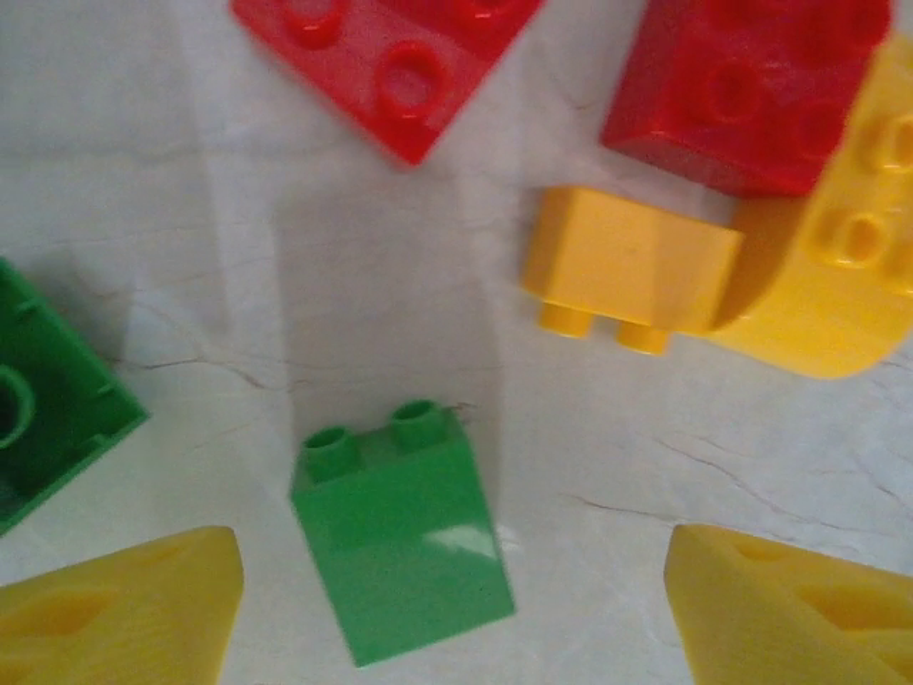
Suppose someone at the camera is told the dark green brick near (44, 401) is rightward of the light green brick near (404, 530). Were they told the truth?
No
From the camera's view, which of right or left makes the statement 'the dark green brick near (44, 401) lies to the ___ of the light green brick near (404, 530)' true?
Left
